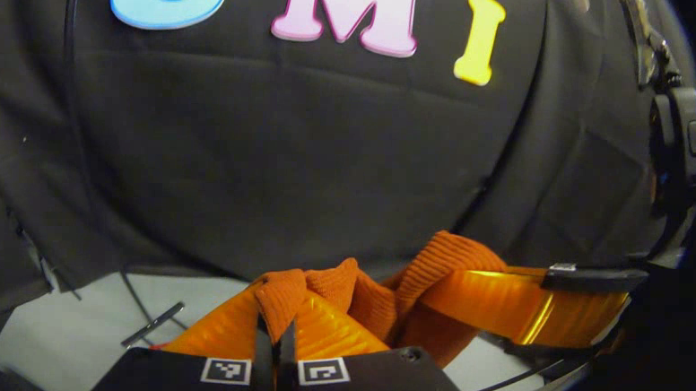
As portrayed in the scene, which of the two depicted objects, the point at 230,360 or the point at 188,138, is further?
the point at 188,138

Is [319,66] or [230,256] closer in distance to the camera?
[319,66]

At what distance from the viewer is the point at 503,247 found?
3.300ft

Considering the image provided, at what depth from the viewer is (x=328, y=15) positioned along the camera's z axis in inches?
19.68

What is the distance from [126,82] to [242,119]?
29.3 centimetres

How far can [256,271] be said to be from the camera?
2.981ft

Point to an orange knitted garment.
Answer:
(452, 252)

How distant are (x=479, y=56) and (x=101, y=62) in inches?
38.43

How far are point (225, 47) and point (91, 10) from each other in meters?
0.36

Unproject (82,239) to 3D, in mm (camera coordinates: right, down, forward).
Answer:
(-918, 239, 695)

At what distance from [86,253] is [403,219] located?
1172 millimetres

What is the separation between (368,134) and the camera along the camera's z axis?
700 millimetres

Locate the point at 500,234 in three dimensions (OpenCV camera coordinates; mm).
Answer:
(612, 194, 1014)

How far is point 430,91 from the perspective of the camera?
0.68 meters

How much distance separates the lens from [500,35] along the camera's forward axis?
25.51 inches

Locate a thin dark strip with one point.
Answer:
[152,324]

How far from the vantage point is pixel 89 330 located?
0.65m

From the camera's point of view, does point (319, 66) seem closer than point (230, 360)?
No

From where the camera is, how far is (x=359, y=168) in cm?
75.9
